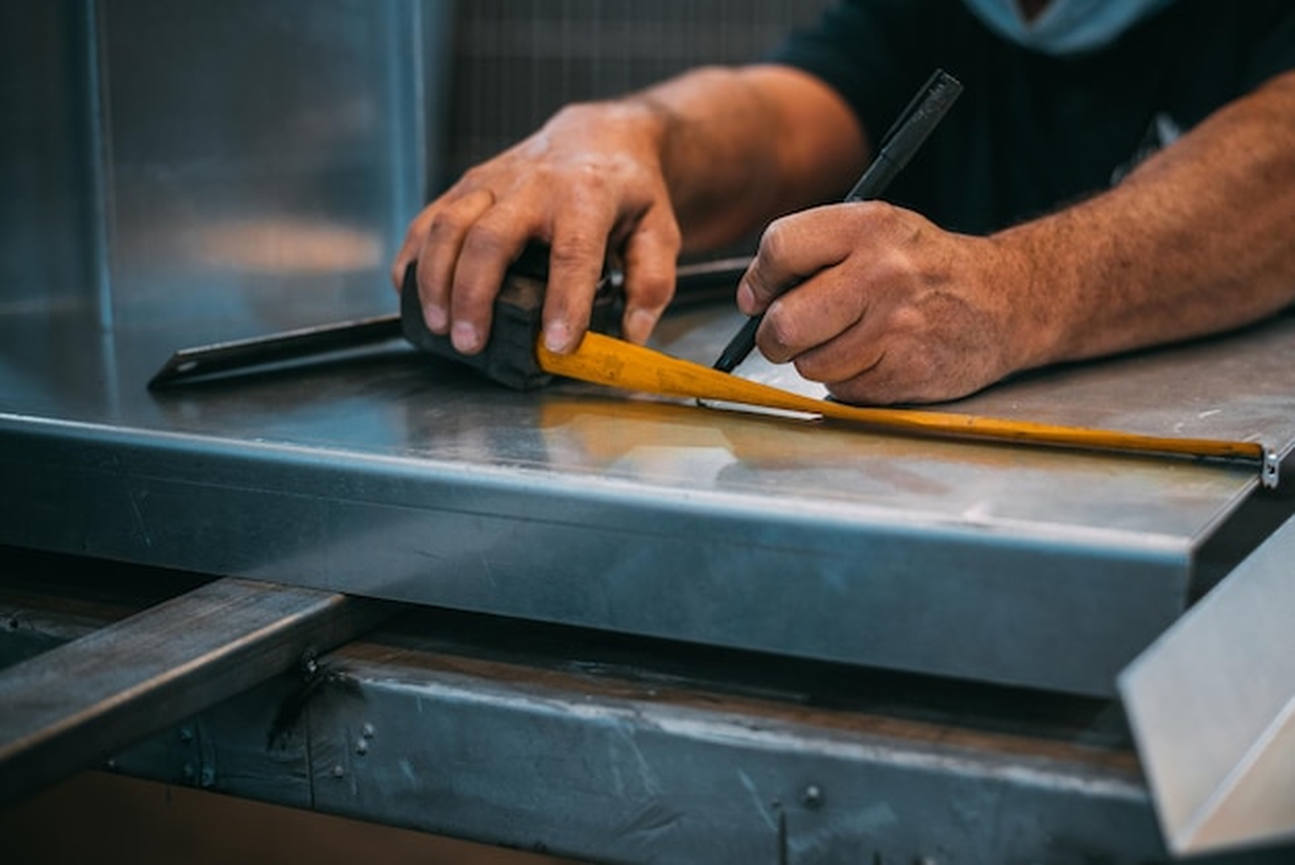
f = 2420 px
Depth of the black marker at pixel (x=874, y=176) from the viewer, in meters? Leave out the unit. 0.891
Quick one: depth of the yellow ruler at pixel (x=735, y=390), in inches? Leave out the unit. 34.2
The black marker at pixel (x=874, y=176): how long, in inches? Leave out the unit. 5.3
